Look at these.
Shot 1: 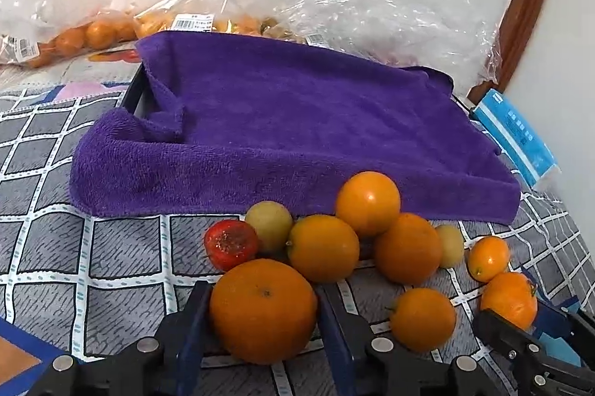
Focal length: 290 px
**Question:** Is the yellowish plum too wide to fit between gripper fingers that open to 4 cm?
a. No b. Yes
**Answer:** a. No

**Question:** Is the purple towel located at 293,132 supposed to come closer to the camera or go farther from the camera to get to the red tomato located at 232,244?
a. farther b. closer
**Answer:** b. closer

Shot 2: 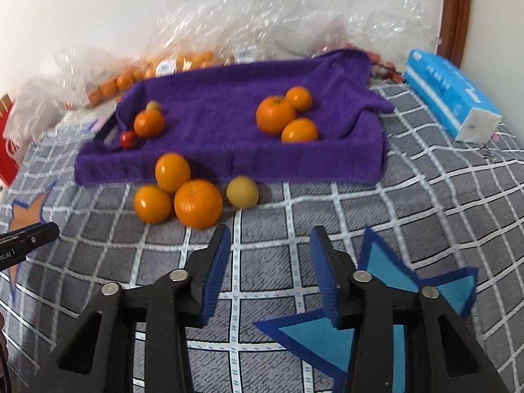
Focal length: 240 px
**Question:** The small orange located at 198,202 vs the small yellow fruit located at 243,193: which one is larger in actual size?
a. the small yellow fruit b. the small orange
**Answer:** b. the small orange

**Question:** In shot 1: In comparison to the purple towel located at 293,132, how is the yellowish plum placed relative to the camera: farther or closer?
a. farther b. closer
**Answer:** b. closer

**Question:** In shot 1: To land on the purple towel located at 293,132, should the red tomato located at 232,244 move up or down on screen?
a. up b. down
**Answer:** a. up

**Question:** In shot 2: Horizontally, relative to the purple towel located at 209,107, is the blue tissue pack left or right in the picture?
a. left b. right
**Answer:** b. right

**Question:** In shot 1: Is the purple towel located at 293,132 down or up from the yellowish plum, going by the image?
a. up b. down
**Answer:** a. up

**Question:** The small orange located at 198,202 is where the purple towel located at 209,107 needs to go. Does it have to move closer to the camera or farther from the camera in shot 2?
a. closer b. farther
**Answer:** a. closer

